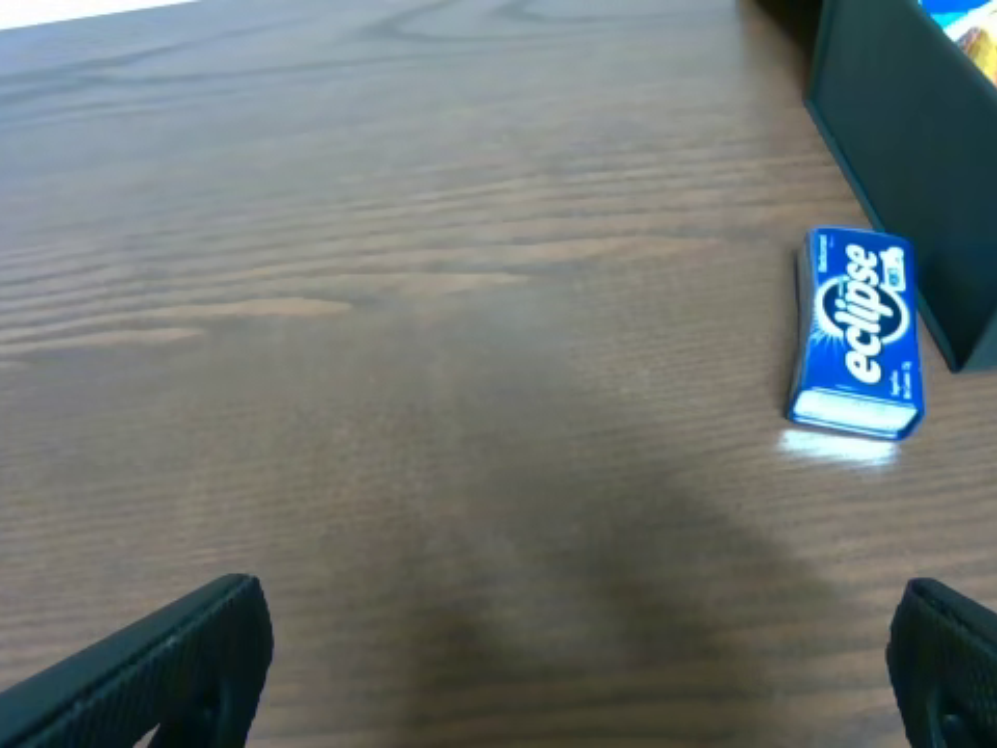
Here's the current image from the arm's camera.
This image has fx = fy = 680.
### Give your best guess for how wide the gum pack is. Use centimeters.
3.7

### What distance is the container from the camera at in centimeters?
21.2

